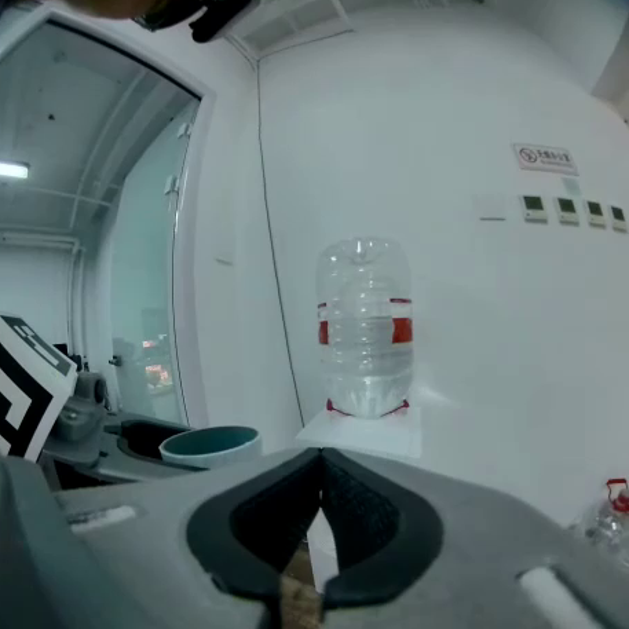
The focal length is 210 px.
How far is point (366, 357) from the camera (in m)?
0.458
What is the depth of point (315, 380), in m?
0.765
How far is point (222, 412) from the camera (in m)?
0.806
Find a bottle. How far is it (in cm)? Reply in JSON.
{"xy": [365, 304], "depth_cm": 44.9}
